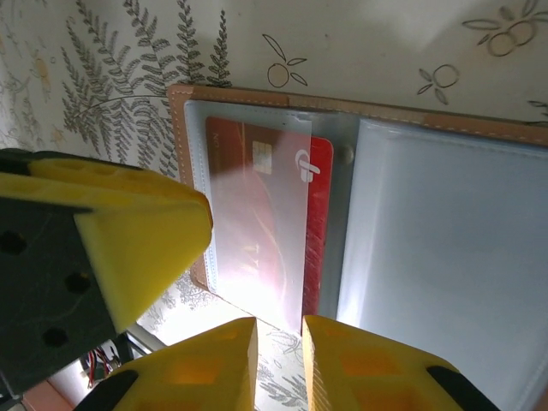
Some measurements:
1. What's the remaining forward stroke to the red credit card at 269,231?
4.2 centimeters
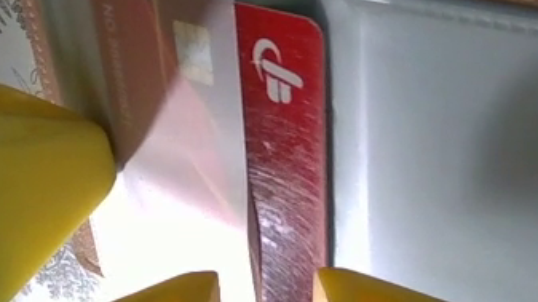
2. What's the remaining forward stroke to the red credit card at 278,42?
2.2 centimeters
